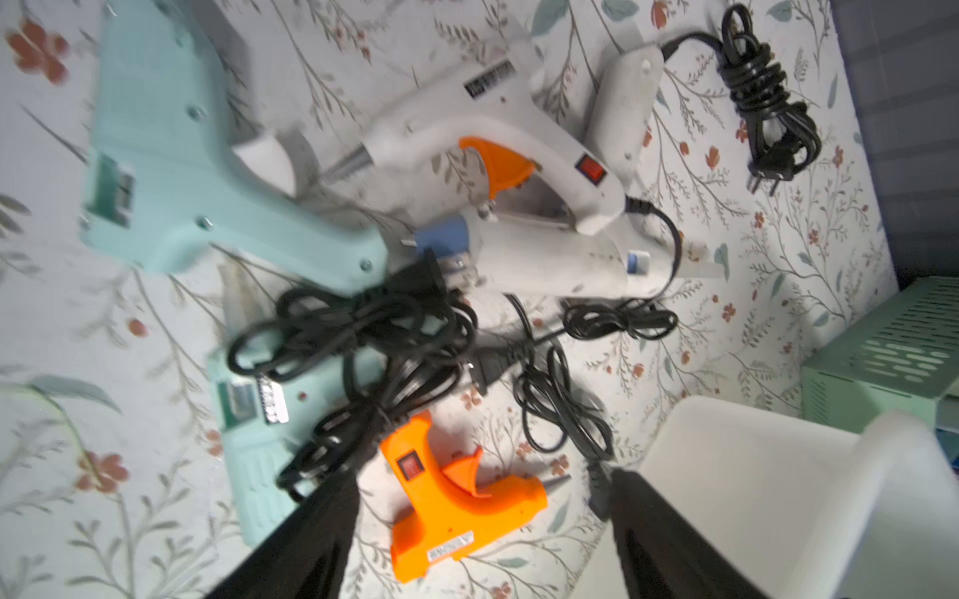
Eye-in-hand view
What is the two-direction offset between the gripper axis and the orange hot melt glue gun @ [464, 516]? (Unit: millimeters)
8 mm left, then 108 mm down
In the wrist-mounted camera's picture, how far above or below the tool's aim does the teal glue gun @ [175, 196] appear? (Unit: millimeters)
62 mm up
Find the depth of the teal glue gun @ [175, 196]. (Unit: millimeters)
132 mm
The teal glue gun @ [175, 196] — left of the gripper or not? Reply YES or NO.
YES
